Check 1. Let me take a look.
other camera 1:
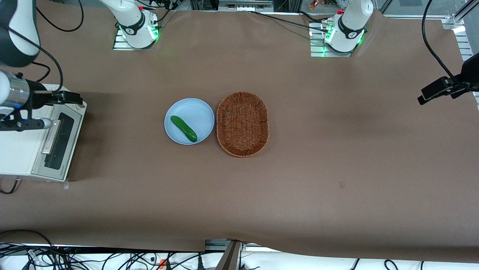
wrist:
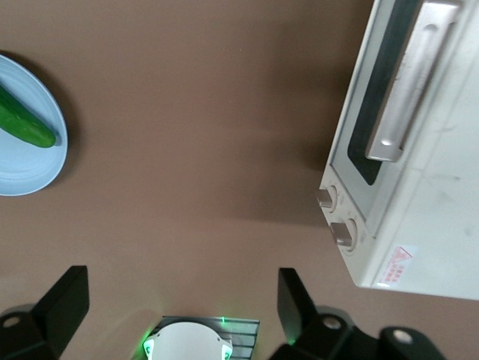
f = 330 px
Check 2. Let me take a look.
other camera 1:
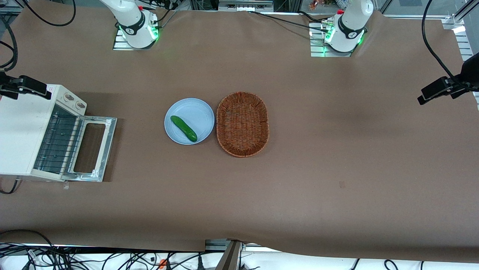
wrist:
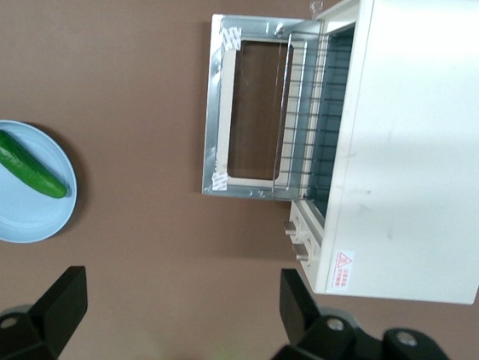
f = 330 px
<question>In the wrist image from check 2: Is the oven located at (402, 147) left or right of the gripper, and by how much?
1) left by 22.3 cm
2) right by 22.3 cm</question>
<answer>2</answer>
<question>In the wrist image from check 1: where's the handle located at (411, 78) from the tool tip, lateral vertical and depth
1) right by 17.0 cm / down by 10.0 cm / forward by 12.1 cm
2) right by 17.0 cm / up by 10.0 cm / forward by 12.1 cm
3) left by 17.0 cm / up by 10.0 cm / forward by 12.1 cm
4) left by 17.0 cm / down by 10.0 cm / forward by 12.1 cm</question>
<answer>2</answer>
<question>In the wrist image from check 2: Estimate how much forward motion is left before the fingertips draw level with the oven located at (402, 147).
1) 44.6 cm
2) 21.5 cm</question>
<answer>2</answer>
